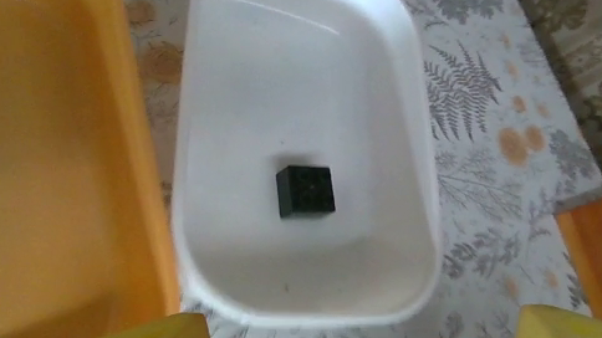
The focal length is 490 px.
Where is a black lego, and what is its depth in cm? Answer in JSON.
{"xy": [306, 190], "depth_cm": 31.2}
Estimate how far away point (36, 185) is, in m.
0.248
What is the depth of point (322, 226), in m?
0.332
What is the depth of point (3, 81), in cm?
25.5
